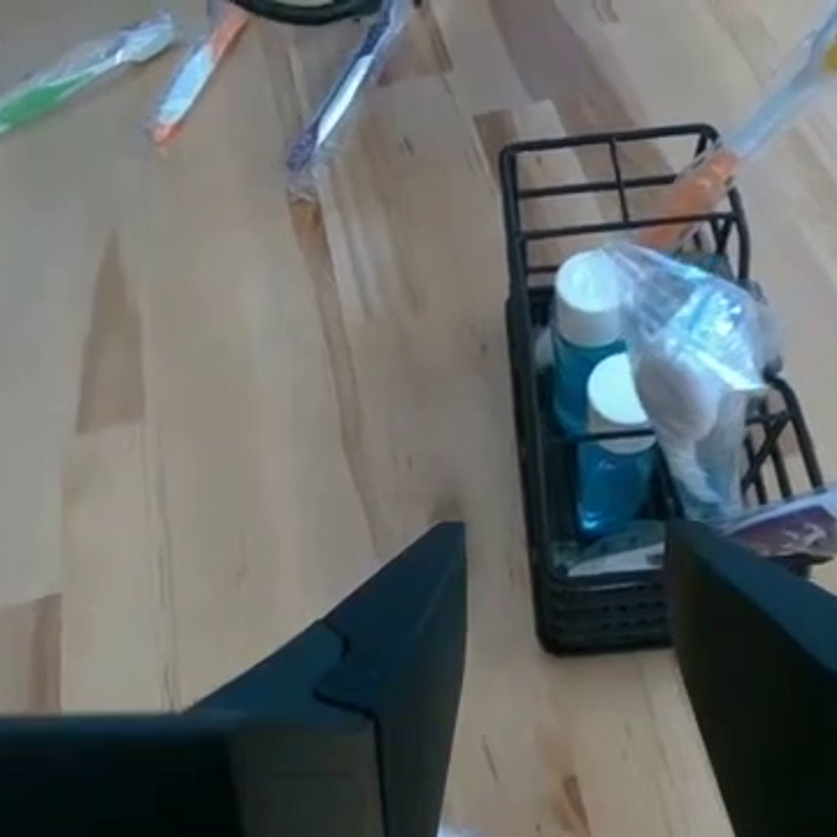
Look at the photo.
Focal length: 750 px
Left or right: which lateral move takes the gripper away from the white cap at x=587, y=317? Left.
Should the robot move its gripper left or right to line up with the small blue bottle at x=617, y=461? Right.
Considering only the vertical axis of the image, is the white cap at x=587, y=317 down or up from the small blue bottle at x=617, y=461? Up.
